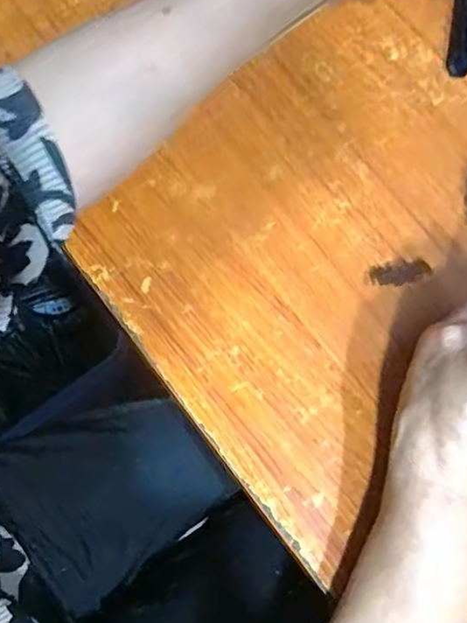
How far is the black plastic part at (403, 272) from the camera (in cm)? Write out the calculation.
Endpoints: (370, 281), (428, 264)
Real size: about 3.6 cm
Size in the image = sqrt((428 - 370)^2 + (281 - 264)^2) = 60 px
Focal length: about 570 px
Depth = focal length * real size / size in the image = 570 * 3.6 / 60 = 34.2 cm
